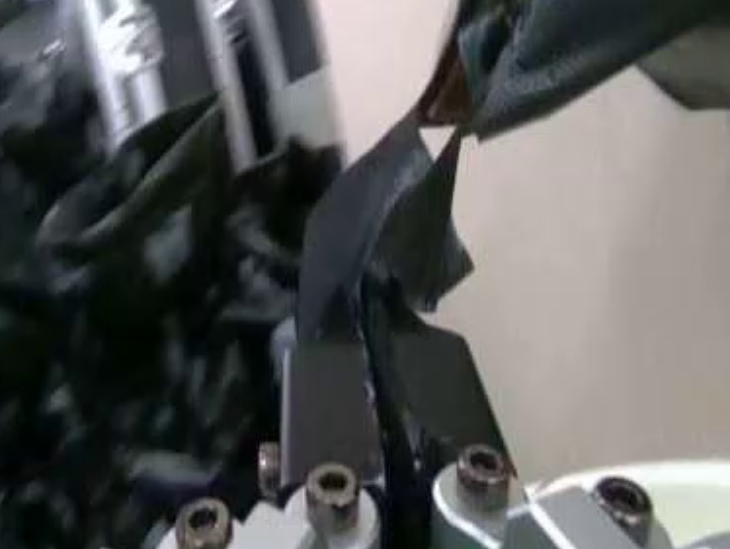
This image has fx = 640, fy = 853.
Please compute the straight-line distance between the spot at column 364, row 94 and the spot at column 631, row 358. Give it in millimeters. 350 millimetres
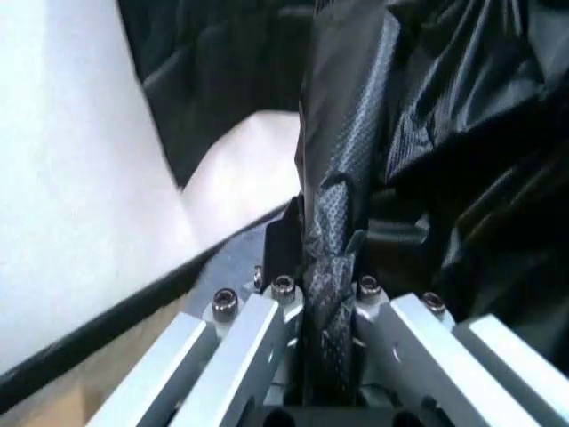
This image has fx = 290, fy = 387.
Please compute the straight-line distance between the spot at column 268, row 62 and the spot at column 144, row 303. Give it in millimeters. 365 millimetres
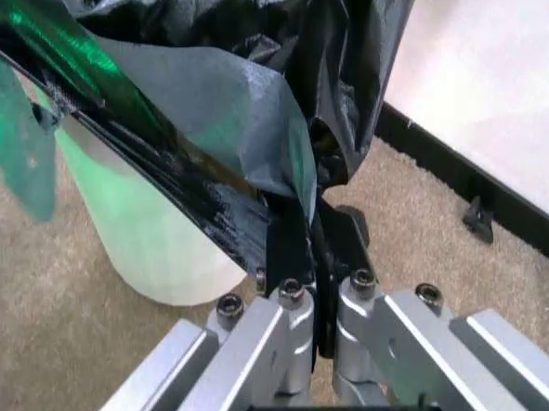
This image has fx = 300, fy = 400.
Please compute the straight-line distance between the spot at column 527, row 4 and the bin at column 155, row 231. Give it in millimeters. 479 millimetres
